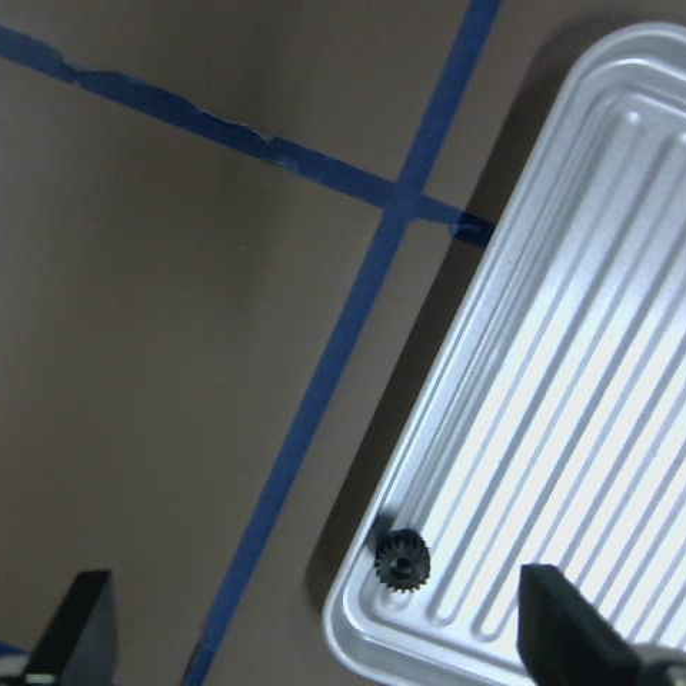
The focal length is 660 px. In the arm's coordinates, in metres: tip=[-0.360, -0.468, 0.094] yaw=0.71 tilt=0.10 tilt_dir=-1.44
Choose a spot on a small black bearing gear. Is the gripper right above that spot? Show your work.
Small black bearing gear: pixel (400, 556)
Where the gripper would land: (308, 448)
Offset right in the picture ~ 0.036 m
Offset up in the picture ~ -0.038 m
Picture right, in the arm's axes = (cos(yaw), sin(yaw)) = (cos(0.71), sin(0.71)) = (0.758, 0.652)
Picture up, in the arm's axes = (-sin(yaw), cos(yaw)) = (-0.652, 0.758)
Move = offset right * picture right + offset up * picture up = 0.036 * (0.758, 0.652) + (-0.038) * (-0.652, 0.758) = (0.052, -0.005) m
Goal = tip + move = (-0.360, -0.468) + (0.052, -0.005) = (-0.308, -0.473) m
Length of the move = sqrt(0.052**2 + (-0.005)**2) = 0.052 m
Lined up (within 0.02 m)? 0.052 >= 0.02, so no
